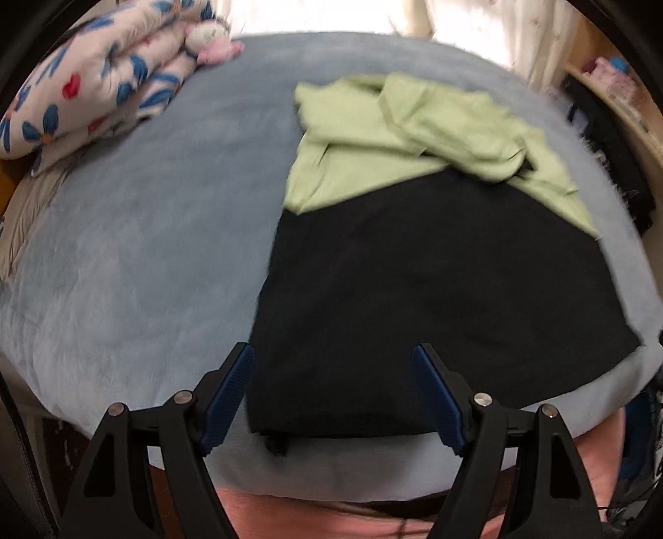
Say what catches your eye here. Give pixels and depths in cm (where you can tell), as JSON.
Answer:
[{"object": "black garment", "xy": [414, 299], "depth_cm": 20.5}, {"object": "folded floral quilt", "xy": [95, 83]}, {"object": "crumpled light-green garment", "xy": [373, 145], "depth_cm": 29.8}, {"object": "small plush toy", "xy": [211, 40]}, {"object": "blue-grey bed", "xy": [145, 248], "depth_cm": 23.2}]

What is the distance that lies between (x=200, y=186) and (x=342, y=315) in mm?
242

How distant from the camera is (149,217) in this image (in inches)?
10.02

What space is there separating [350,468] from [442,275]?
177 millimetres

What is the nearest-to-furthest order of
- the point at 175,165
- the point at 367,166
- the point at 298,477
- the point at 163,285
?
the point at 298,477 < the point at 163,285 < the point at 367,166 < the point at 175,165

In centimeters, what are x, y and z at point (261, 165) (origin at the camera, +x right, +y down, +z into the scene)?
(-8.8, -14.9, 29.7)

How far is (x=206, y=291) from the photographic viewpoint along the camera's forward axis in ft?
0.69

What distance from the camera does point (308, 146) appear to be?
29.0 cm

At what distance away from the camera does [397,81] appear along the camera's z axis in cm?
34.9

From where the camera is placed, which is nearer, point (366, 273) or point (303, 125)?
point (366, 273)

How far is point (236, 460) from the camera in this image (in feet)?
0.47

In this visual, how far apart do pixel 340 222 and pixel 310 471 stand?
0.21m

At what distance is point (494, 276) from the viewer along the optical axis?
215mm

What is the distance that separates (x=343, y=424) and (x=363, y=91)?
1.665 ft

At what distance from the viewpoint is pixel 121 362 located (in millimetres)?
171

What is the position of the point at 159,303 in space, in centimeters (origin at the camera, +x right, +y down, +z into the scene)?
(-16.1, 2.1, 20.3)

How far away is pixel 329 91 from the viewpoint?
382 millimetres

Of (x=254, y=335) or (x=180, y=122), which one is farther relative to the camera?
(x=180, y=122)
